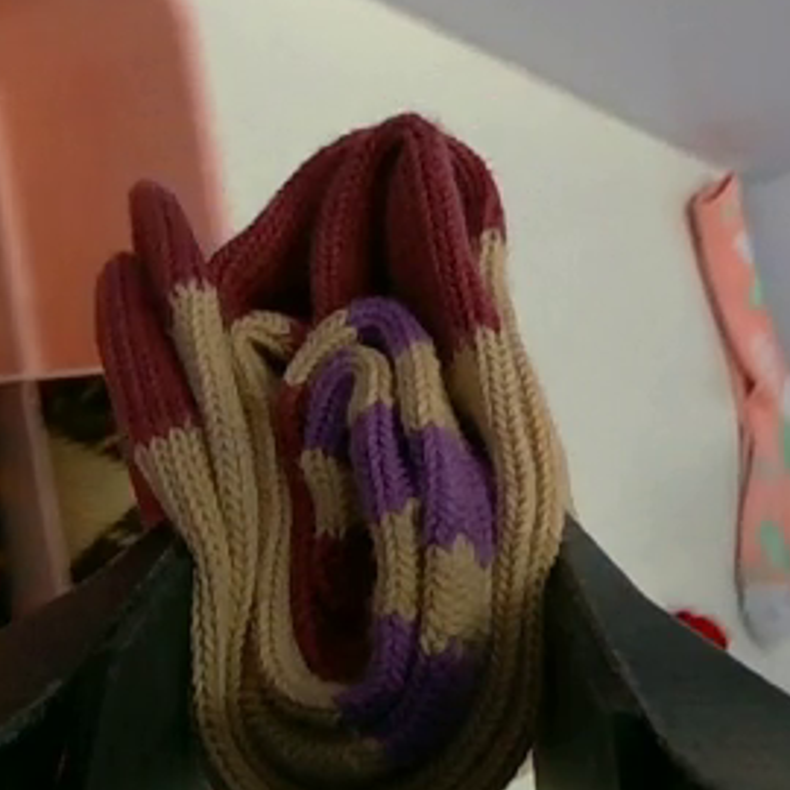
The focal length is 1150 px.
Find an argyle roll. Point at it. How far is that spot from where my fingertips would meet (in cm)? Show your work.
Where the fingertips would meet: pixel (383, 524), depth ≈ 14.9 cm
Argyle roll: pixel (332, 411), depth ≈ 12.5 cm
Ahead = object depth - fingertip depth = 12.5 - 14.9 = -2.4 cm
Right of the fingertips ≈ -0.5 cm
Down from the fingertips ≈ -1.5 cm
Straight-line distance = √(ahead² + right² + down²) = √((-2.4)² + (-0.5)² + (-1.5)²) = 2.9 cm
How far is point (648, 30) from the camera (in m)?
0.643
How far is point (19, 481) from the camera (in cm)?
28.3
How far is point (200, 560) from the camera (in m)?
0.120
